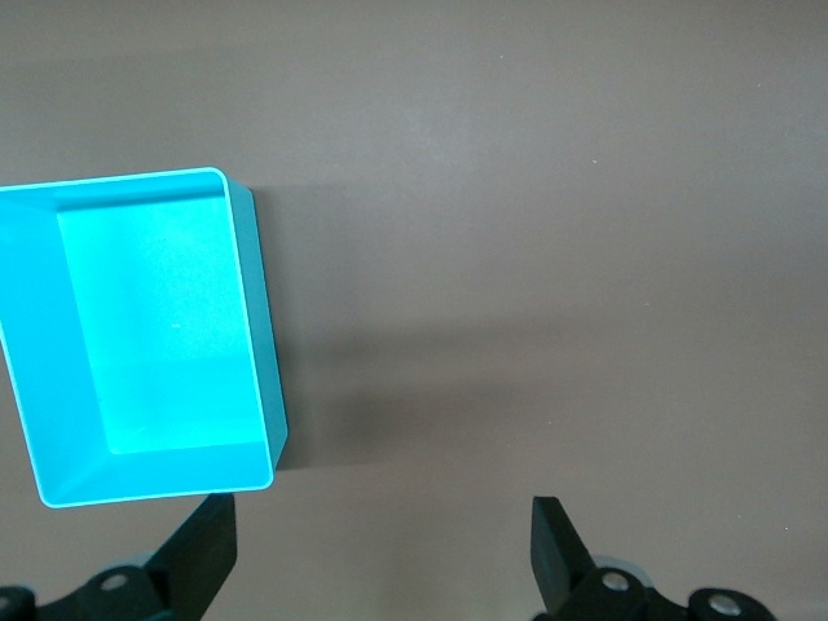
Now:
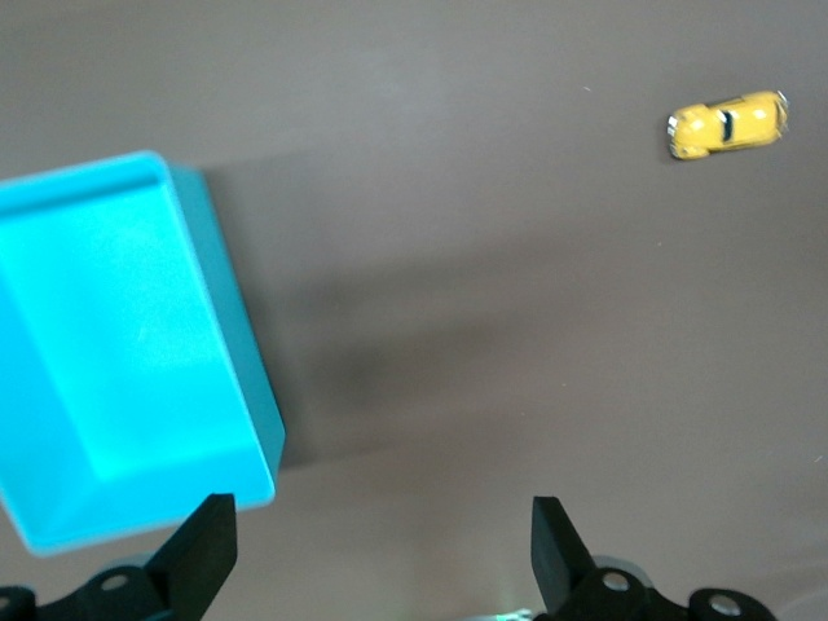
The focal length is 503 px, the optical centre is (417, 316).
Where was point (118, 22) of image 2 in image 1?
[206, 62]
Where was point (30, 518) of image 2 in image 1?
[50, 477]
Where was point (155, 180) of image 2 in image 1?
[214, 193]
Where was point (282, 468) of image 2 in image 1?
[280, 469]
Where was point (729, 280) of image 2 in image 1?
[711, 346]
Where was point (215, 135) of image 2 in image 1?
[270, 162]
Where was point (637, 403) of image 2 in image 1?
[617, 451]
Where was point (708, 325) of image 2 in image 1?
[689, 386]
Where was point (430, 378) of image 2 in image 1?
[427, 401]
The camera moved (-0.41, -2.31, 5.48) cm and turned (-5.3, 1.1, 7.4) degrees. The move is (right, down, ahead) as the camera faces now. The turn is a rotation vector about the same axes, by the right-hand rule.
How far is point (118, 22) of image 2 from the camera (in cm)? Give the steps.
Match in image 1: (206, 62)
Lens distortion: small
With the camera's turn undone = (206, 62) rotated by (5.3, -1.1, -7.4) degrees = (147, 31)
Shift in x = 147 - 118 = 29 px
Pixels from centre = 147 - 417 = -270 px
Depth = (focal length * move right - pixels from centre * move ahead) / shift = (503 * (-0.41) - (-270) * 5.48) / 29 = (-206.23 - (-1479.6)) / 29 = 1273.37 / 29 = 43.9 cm
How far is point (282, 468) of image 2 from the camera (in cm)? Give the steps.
Match in image 1: (280, 469)
Lens distortion: small
With the camera's turn undone = (280, 469) rotated by (5.3, -1.1, -7.4) degrees = (291, 437)
Shift in y = 437 - 468 = -31 px
Pixels from centre = 437 - 316 = 121 px
Depth = (focal length * move down - pixels from centre * move ahead) / shift = (503 * (-2.31) - 121 * 5.48) / (-31) = (-1161.93 - 663.08) / (-31) = -1825.01 / (-31) = 58.9 cm
